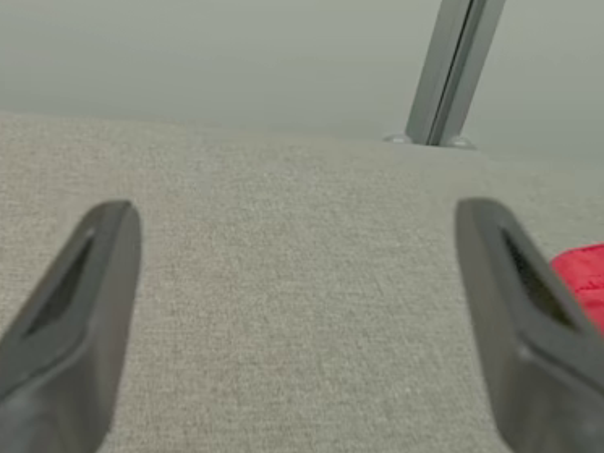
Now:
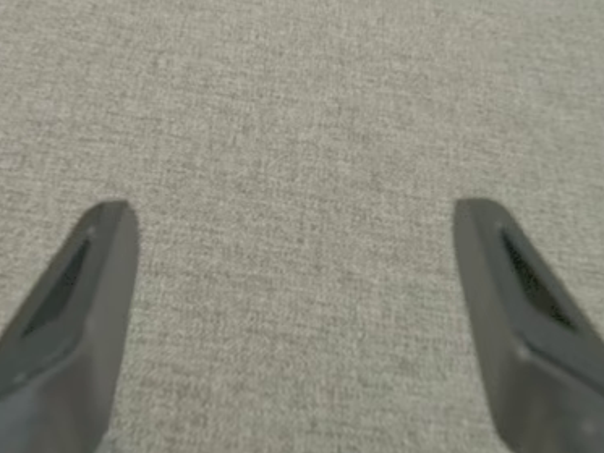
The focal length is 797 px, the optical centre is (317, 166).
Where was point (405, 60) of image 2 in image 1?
out of view
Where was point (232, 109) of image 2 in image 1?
out of view
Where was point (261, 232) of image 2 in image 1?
out of view
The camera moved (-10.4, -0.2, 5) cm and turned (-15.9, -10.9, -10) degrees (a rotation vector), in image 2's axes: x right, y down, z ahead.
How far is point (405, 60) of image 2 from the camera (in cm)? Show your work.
In image 1: out of view, so can't triangulate
Depth by eye: about 23.2 cm
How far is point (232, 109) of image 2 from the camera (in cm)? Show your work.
In image 1: out of view, so can't triangulate
Depth by eye: about 20.5 cm
